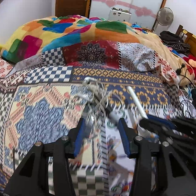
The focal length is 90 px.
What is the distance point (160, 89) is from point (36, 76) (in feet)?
1.219

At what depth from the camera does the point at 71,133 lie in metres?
0.088

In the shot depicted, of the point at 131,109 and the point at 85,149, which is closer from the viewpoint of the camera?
the point at 85,149

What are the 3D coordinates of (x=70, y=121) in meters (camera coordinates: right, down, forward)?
(-0.051, 0.044, 0.164)

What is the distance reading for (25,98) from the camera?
0.587 feet

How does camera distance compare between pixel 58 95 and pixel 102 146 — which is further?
pixel 58 95

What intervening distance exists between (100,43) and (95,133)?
0.294m

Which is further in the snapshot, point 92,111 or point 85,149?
point 92,111

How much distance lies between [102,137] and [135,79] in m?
0.184

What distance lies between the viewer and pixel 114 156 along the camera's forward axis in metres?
0.137

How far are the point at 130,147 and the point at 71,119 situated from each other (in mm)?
125

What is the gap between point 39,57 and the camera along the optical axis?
0.305 metres

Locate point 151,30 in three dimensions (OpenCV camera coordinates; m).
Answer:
(1.099, -1.438, 1.317)

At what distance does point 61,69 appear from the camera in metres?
0.234

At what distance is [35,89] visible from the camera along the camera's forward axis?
0.195 metres

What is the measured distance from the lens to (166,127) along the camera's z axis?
3.91 inches

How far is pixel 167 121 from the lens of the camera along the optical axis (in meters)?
0.113

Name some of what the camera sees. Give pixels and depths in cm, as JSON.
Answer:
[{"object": "bed", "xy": [42, 115], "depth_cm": 16.3}, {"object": "bright blanket", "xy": [72, 32], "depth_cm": 27.7}, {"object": "white razor", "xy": [135, 99], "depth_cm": 16.3}]
